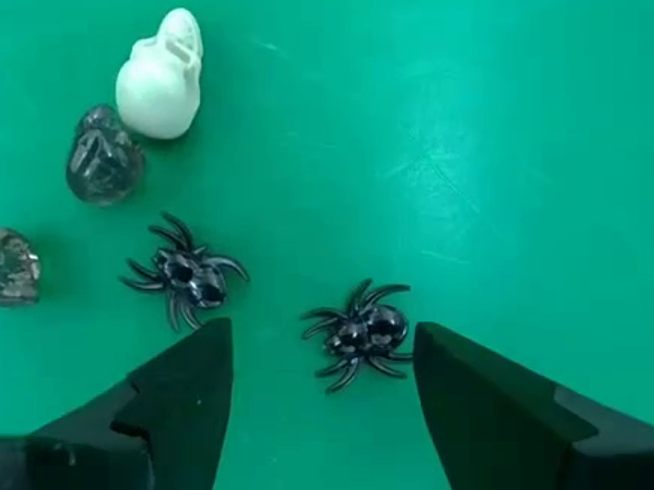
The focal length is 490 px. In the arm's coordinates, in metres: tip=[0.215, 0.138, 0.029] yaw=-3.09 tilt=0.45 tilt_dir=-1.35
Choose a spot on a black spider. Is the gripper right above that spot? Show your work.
Black spider: pixel (363, 334)
Spot straight below the gripper: (330, 335)
Offset right in the image ≈ 0.008 m
Offset up in the image ≈ 0.001 m
Image right, in the arm's axes = (cos(yaw), sin(yaw)) = (cos(-3.09), sin(-3.09)) = (-0.999, -0.052)
Image up, in the arm's axes = (-sin(yaw), cos(yaw)) = (0.052, -0.999)
Move = offset right × image right + offset up × image up = 0.008 × (-0.999, -0.052) + 0.001 × (0.052, -0.999) = (-0.008, -0.001) m
New position = tip + move = (0.215, 0.138) + (-0.008, -0.001) = (0.207, 0.137) m
Length of the move = √((-0.008)² + (-0.001)²) = 0.008 m
Lined up (within 0.02 m)? 0.008 < 0.02, so yes
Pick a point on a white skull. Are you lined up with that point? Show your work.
White skull: pixel (164, 83)
Spot straight below the gripper: (330, 335)
Offset right in the image ≈ -0.037 m
Offset up in the image ≈ 0.058 m
Image right, in the arm's axes = (cos(yaw), sin(yaw)) = (cos(-3.09), sin(-3.09)) = (-0.999, -0.052)
Image up, in the arm's axes = (-sin(yaw), cos(yaw)) = (0.052, -0.999)
Move = offset right × image right + offset up × image up = -0.037 × (-0.999, -0.052) + 0.058 × (0.052, -0.999) = (0.040, -0.056) m
New position = tip + move = (0.215, 0.138) + (0.040, -0.056) = (0.255, 0.082) m
Length of the move = √(0.040² + (-0.056)²) = 0.069 m
Lined up (within 0.02 m)? 0.069 ≥ 0.02, so no
